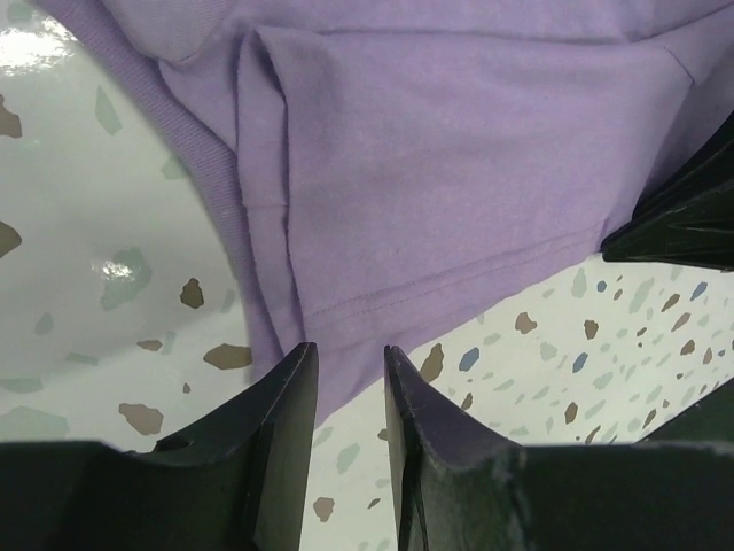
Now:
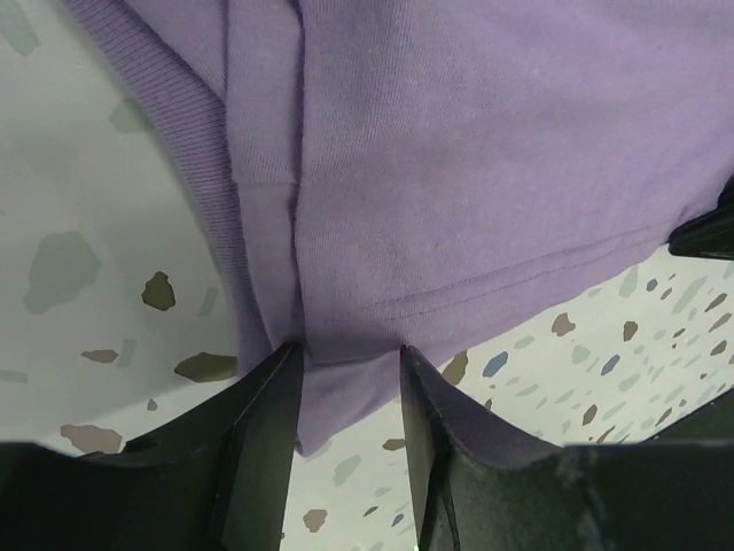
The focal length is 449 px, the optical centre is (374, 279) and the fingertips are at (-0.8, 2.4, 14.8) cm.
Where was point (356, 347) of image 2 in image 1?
[344, 335]
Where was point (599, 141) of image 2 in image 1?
[516, 166]
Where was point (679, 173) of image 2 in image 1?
[589, 189]
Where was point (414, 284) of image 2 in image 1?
[383, 281]
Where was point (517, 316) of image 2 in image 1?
[471, 306]
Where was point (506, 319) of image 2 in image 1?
[462, 309]
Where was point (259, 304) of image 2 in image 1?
[267, 303]
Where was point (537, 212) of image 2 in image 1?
[475, 223]
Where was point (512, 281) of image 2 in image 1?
[462, 278]
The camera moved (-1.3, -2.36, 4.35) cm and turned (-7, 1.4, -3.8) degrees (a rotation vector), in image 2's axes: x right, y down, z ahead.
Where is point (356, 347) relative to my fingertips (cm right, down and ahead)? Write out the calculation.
In image 1: (344, 335)
Lens distortion: small
Corrected for the turn = (344, 335) rotated by (7, -1.4, 3.8) degrees = (331, 277)
Disparity in y = 277 - 347 = -70 px
Pixels from centre = 277 - 279 = -2 px
Depth = (focal length × move down - pixels from centre × move ahead) / disparity = (449 × (-2.36) - (-2) × 4.35) / (-70) = (-1059.64 - (-8.7)) / (-70) = -1050.94 / (-70) = 15.0 cm
Right of the camera = (x - centre x) × depth / focal length = (356 - 374) × 15.0 / 449 = -0.6 cm
Down from the camera = (y - centre y) × depth / focal length = (347 - 279) × 15.0 / 449 = 2.3 cm
From the fingertips = (right, down, depth) - fingertips = (-0.6, 2.3, 15.0) - (-0.8, 2.4, 14.8) = (0.2, -0.1, 0.2) cm
Between the fingers? yes
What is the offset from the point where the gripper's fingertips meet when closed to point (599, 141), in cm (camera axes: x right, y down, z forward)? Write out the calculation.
In image 1: (516, 166)
Lens distortion: small
Corrected for the turn = (516, 166) rotated by (7, -1.4, 3.8) degrees = (518, 116)
Disparity in x = 518 - 599 = -81 px
Pixels from centre = 518 - 374 = 144 px
Depth = (focal length × move right - pixels from centre × move ahead) / disparity = (449 × (-1.3) - 144 × 4.35) / (-81) = (-583.7 - 626.4) / (-81) = -1210.1 / (-81) = 14.9 cm
Right of the camera = (x - centre x) × depth / focal length = (599 - 374) × 14.9 / 449 = 7.5 cm
Down from the camera = (y - centre y) × depth / focal length = (141 - 279) × 14.9 / 449 = -4.6 cm
From the fingertips = (right, down, depth) - fingertips = (7.5, -4.6, 14.9) - (-0.8, 2.4, 14.8) = (8.3, -7.0, 0.1) cm
Between the fingers? no
